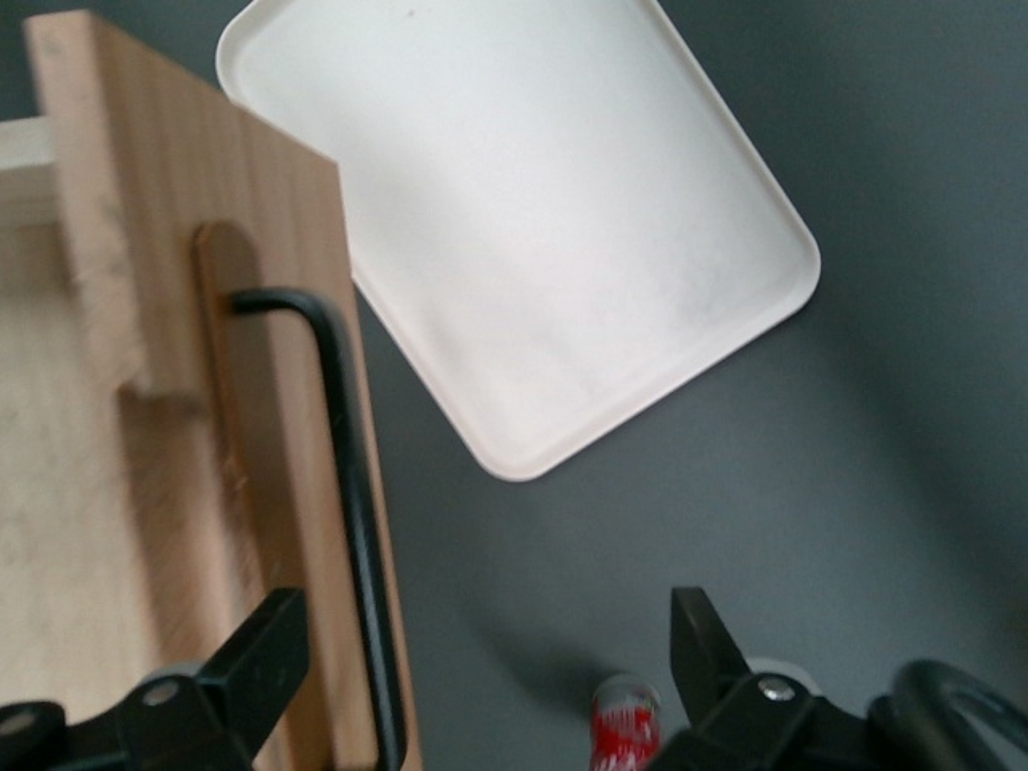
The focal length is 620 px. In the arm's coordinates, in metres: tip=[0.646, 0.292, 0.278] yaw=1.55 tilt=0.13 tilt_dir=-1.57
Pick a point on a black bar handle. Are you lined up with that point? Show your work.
Black bar handle: pixel (312, 305)
Going straight down, the gripper lands at: (562, 407)
Error right in the image ≈ -0.049 m
Error up in the image ≈ 0.074 m
Image right, in the arm's axes = (cos(yaw), sin(yaw)) = (cos(1.55), sin(1.55)) = (0.021, 1.000)
Image up, in the arm's axes = (-sin(yaw), cos(yaw)) = (-1.000, 0.021)
Move = error right × image right + error up × image up = -0.049 × (0.021, 1.000) + 0.074 × (-1.000, 0.021) = (-0.075, -0.047) m
New position = tip + move = (0.646, 0.292) + (-0.075, -0.047) = (0.571, 0.245) m
Distance to move = √((-0.075)² + (-0.047)²) = 0.089 m
Lined up (within 0.02 m)? 0.089 ≥ 0.02, so no
